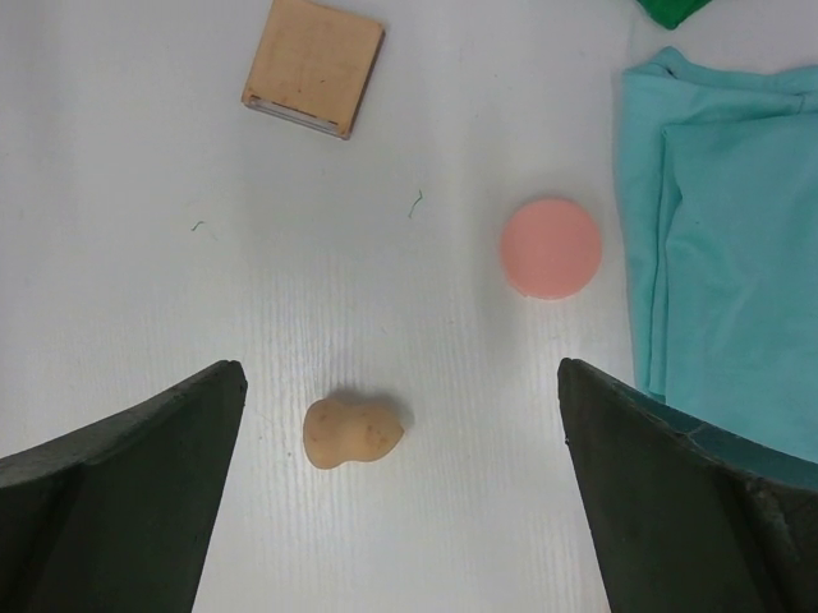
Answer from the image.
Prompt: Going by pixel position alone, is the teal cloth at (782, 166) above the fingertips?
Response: Yes.

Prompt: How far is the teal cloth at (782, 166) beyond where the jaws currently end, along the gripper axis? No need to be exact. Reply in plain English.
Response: Roughly 149 mm.

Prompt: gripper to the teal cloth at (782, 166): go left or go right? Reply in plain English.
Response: It's right for the teal cloth at (782, 166).

